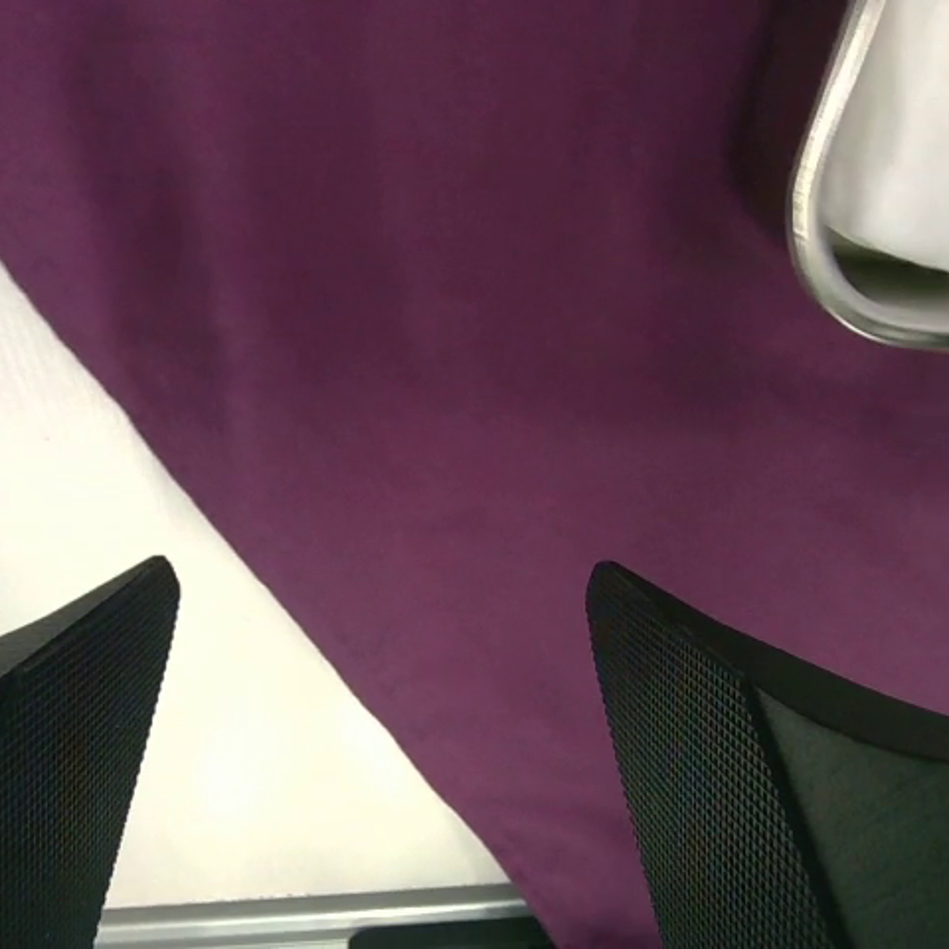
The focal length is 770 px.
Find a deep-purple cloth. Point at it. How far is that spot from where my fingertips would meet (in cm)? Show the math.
Where the fingertips would meet: pixel (381, 586), depth ≈ 14.9 cm
Deep-purple cloth: pixel (424, 277), depth ≈ 17.7 cm
Forward = object depth - fingertip depth = 17.7 - 14.9 = 2.8 cm
Right of the fingertips ≈ 1.0 cm
Down from the fingertips ≈ -6.7 cm
Distance = √(forward² + right² + down²) = √(2.8² + 1.0² + (-6.7)²) = 7.3 cm
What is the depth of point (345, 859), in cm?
28.6
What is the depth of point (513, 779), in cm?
25.9
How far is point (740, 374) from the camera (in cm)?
19.0
